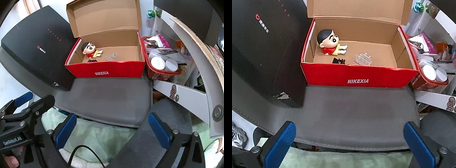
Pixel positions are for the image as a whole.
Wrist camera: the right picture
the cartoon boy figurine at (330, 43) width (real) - 2.8 inches
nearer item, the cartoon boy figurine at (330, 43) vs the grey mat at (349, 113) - the grey mat
